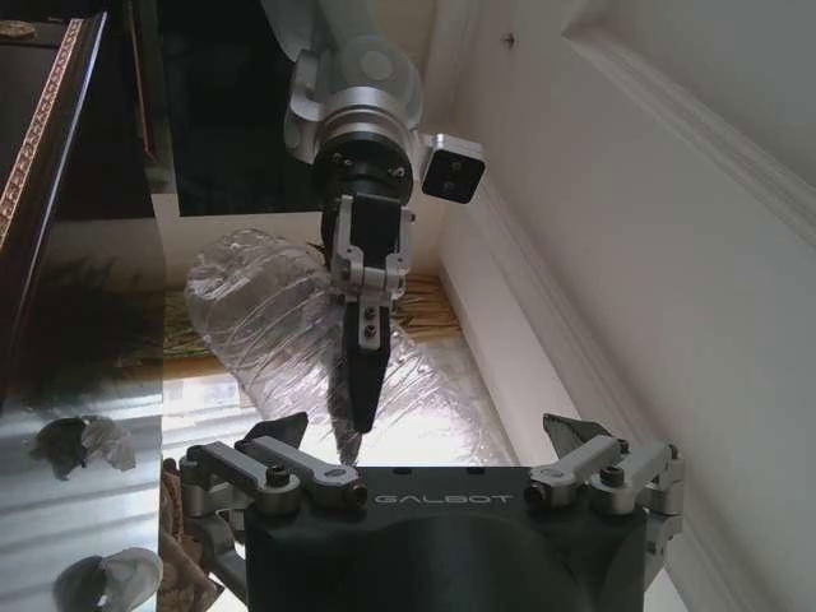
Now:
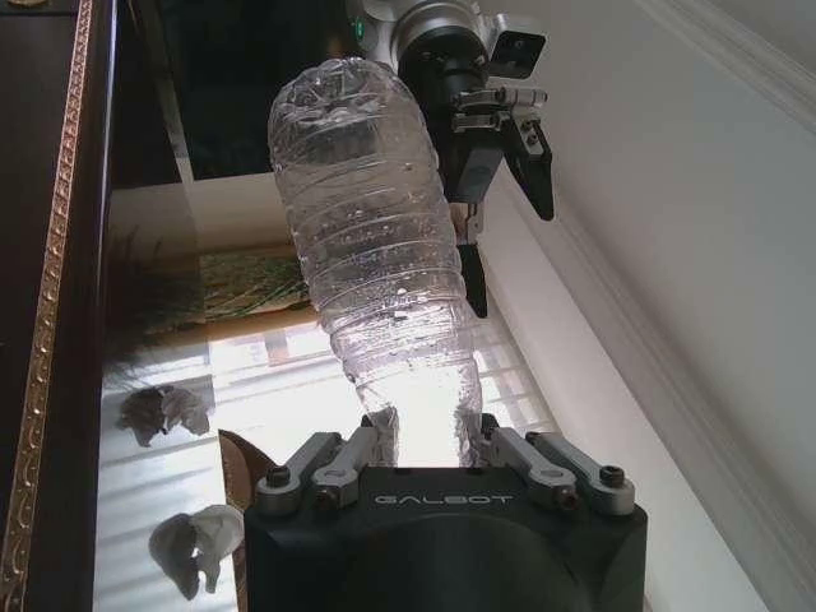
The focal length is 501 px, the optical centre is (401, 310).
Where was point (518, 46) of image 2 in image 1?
moved
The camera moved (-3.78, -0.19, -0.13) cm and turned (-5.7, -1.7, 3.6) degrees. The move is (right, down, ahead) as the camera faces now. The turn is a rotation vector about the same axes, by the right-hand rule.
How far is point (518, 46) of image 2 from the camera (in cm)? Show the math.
In image 1: it moved, so can't triangulate
Depth by eye ≈ 39.6 cm
